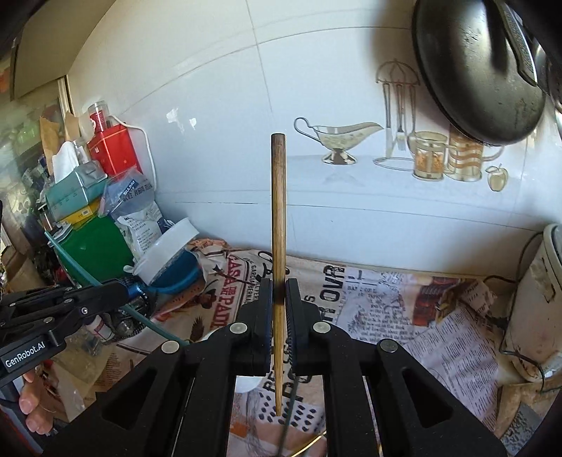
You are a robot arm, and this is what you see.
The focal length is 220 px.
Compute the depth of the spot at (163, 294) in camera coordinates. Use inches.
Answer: 17.9 in
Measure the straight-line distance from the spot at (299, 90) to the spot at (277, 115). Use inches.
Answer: 2.2 in
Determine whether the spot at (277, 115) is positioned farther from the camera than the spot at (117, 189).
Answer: No
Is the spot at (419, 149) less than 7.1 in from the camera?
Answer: No
